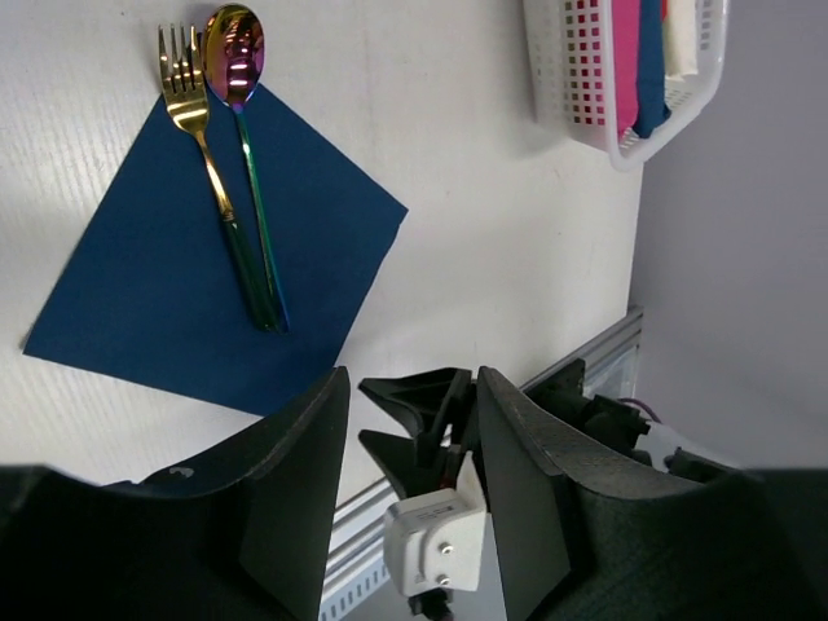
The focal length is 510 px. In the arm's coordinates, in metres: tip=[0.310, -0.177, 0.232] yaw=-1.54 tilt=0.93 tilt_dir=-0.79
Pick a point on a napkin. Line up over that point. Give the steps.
Napkin: at (193, 259)
Going straight down, the gripper lands at: (155, 267)
Gap right in the image ≈ 0.022 m
Gap up in the image ≈ 0.001 m
Image right, in the arm's axes = (cos(yaw), sin(yaw)) = (cos(-1.54), sin(-1.54)) = (0.031, -1.000)
Image up, in the arm's axes = (-sin(yaw), cos(yaw)) = (1.000, 0.031)
Move = gap right · image right + gap up · image up = 0.022 · (0.031, -1.000) + 0.001 · (1.000, 0.031) = (0.002, -0.022) m
Goal = tip + move = (0.310, -0.177) + (0.002, -0.022) = (0.312, -0.199) m
Length of the move = √(0.002² + (-0.022)²) = 0.022 m
Lined up to begin with (within 0.02 m)? 0.022 ≥ 0.02, so no
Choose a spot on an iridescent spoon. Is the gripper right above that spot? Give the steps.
Iridescent spoon: at (236, 64)
Going straight down, the gripper lands at: (155, 267)
Gap right in the image ≈ 0.050 m
Gap up in the image ≈ 0.112 m
Image right, in the arm's axes = (cos(yaw), sin(yaw)) = (cos(-1.54), sin(-1.54)) = (0.031, -1.000)
Image up, in the arm's axes = (-sin(yaw), cos(yaw)) = (1.000, 0.031)
Move = gap right · image right + gap up · image up = 0.050 · (0.031, -1.000) + 0.112 · (1.000, 0.031) = (0.114, -0.047) m
Goal = tip + move = (0.310, -0.177) + (0.114, -0.047) = (0.424, -0.224) m
Length of the move = √(0.114² + (-0.047)²) = 0.123 m
Lined up (within 0.02 m)? 0.123 ≥ 0.02, so no
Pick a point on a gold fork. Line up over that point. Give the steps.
Gold fork: at (193, 115)
Going straight down, the gripper lands at: (155, 267)
Gap right in the image ≈ 0.031 m
Gap up in the image ≈ 0.085 m
Image right, in the arm's axes = (cos(yaw), sin(yaw)) = (cos(-1.54), sin(-1.54)) = (0.031, -1.000)
Image up, in the arm's axes = (-sin(yaw), cos(yaw)) = (1.000, 0.031)
Move = gap right · image right + gap up · image up = 0.031 · (0.031, -1.000) + 0.085 · (1.000, 0.031) = (0.086, -0.028) m
Goal = tip + move = (0.310, -0.177) + (0.086, -0.028) = (0.396, -0.205) m
Length of the move = √(0.086² + (-0.028)²) = 0.090 m
Lined up to begin with (within 0.02 m)? 0.090 ≥ 0.02, so no
